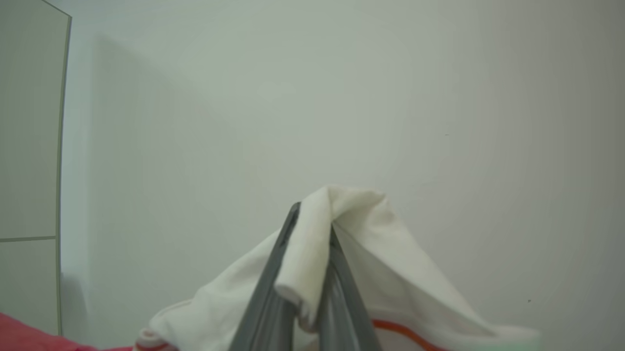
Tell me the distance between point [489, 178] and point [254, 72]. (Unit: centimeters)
around 59.0 cm
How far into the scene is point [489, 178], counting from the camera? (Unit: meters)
around 0.478 m
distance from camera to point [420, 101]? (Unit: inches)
around 20.2 in
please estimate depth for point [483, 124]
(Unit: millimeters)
around 476 mm
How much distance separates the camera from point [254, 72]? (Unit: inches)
around 24.0 in
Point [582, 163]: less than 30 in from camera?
yes
